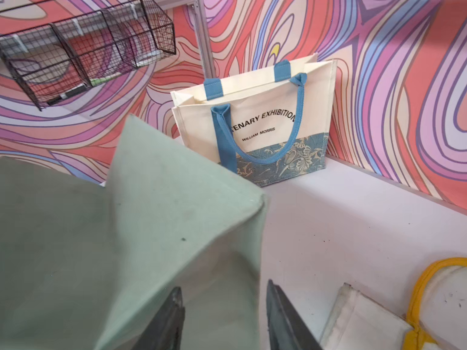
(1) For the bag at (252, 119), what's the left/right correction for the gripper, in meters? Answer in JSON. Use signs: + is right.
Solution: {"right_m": 0.05}
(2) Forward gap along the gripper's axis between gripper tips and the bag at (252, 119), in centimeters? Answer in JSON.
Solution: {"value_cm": 38}
